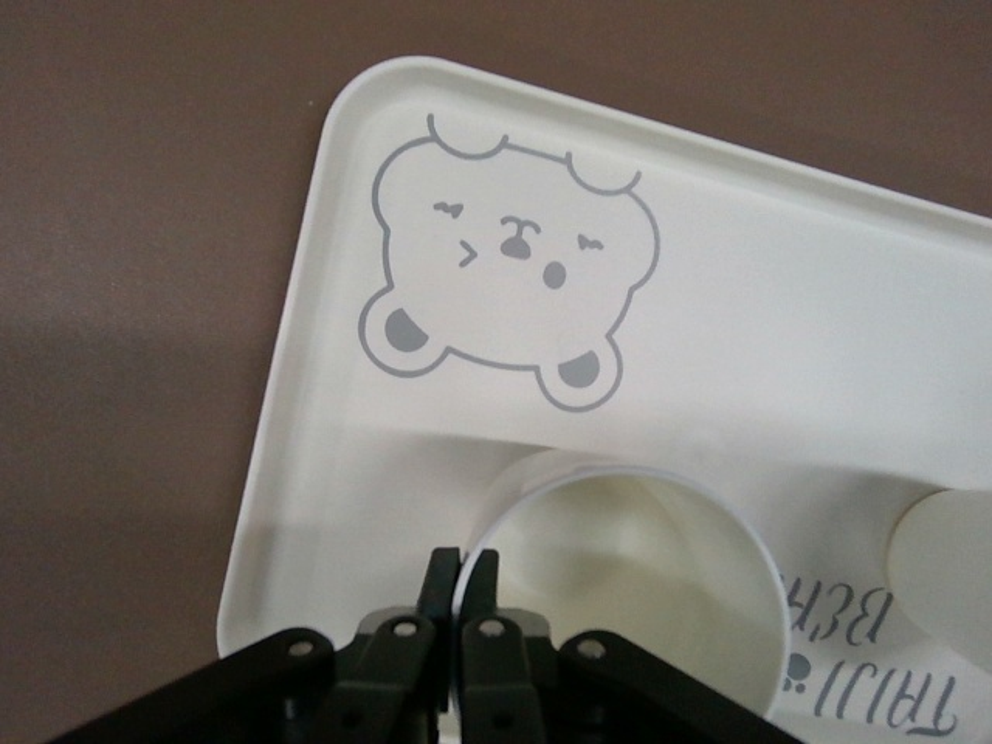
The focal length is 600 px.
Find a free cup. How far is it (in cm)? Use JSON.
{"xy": [947, 560], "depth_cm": 20.7}
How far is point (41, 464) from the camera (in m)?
0.191
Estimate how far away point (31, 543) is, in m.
0.191
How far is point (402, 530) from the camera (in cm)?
20.3
